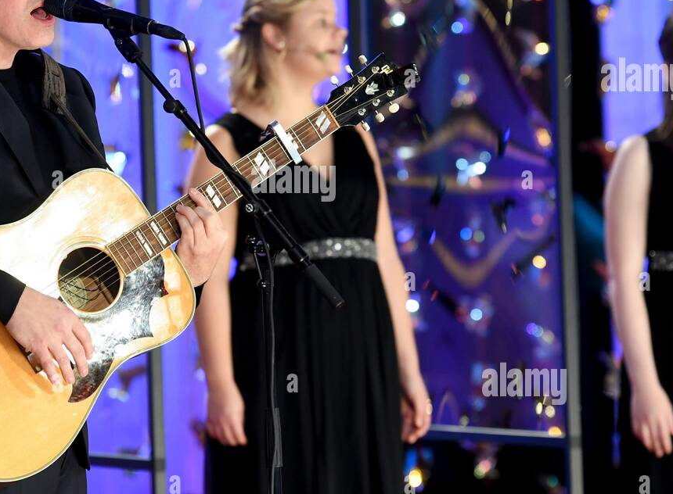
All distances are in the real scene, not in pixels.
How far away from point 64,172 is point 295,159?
1.85ft

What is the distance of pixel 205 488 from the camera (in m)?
7.30

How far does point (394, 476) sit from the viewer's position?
276 inches

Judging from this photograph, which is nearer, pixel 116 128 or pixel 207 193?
pixel 207 193

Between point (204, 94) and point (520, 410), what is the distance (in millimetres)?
1776

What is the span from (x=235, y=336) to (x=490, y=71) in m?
1.46

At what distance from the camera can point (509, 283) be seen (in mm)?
7987

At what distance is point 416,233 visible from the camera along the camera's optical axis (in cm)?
801

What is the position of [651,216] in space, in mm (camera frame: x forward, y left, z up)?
(7230, -975, 96)

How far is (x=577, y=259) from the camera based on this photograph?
8.42 m

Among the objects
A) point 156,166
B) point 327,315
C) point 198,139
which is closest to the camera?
point 198,139

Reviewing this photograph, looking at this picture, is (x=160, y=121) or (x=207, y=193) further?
(x=160, y=121)

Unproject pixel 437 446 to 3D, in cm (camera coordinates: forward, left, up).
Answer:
(875, -38, -75)

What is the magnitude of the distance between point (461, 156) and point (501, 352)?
2.26 ft

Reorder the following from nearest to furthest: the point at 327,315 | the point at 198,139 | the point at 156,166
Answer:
the point at 198,139 < the point at 327,315 < the point at 156,166

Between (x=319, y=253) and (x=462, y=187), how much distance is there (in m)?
1.15

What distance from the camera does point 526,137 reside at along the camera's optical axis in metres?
7.82

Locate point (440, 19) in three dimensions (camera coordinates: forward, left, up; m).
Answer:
(8.05, -0.36, 0.79)

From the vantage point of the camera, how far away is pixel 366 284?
7.04 metres

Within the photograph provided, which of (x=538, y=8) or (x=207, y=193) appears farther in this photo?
(x=538, y=8)

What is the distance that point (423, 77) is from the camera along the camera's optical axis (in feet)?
26.7

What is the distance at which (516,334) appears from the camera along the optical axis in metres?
8.00

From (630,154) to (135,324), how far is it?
9.15 feet
